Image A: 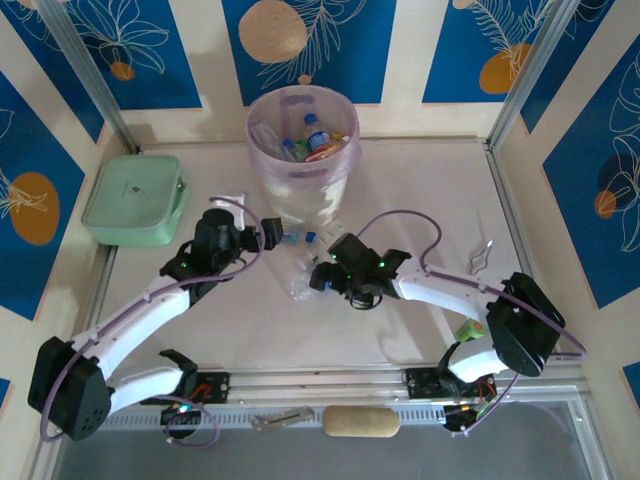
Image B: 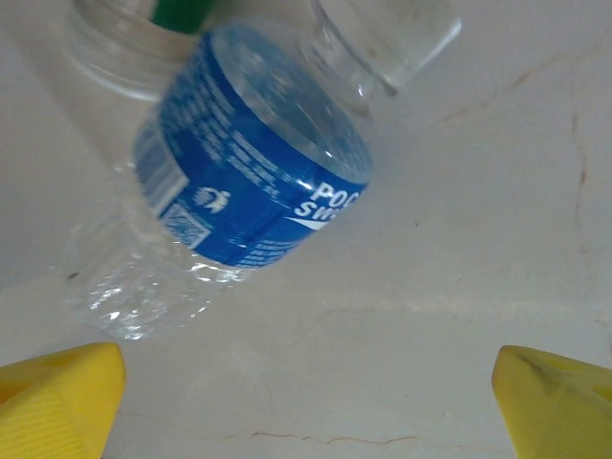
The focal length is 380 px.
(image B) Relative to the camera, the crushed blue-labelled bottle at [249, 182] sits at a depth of 9.5 centimeters.
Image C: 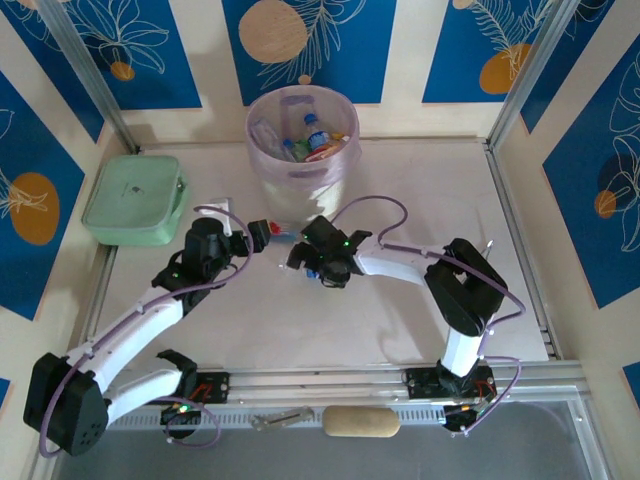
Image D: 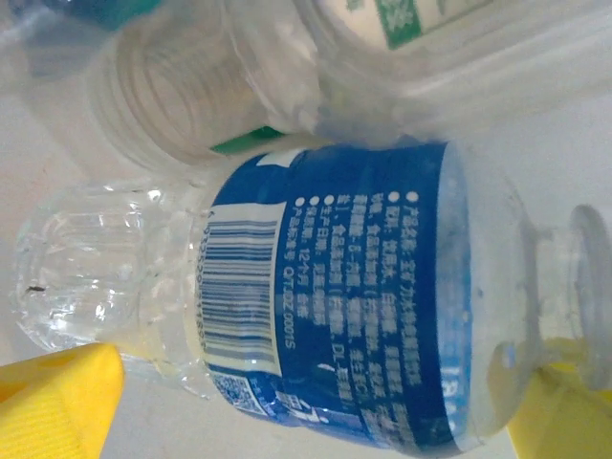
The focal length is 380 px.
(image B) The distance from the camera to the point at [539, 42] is 10.7 centimeters.
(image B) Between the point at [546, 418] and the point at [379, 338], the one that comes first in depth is the point at [546, 418].
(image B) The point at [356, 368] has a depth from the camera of 16.3 centimeters.
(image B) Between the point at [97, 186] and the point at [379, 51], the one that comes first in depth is the point at [379, 51].
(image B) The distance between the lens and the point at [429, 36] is 11.9 centimeters.
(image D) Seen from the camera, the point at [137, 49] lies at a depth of 13.9 centimeters.
